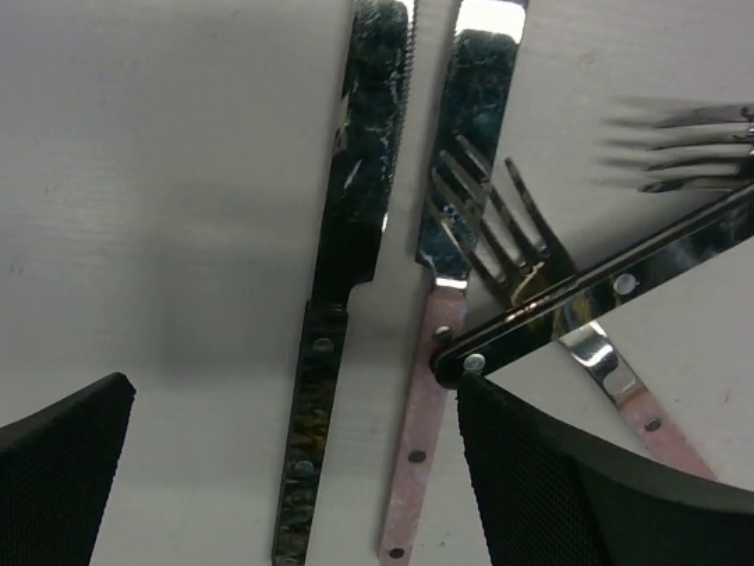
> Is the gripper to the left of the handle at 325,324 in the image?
Yes.
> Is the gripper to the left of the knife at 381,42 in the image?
Yes.
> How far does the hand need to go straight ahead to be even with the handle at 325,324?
2.6cm.
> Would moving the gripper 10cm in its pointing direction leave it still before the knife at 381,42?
No.
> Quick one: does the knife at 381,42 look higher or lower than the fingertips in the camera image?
Higher.
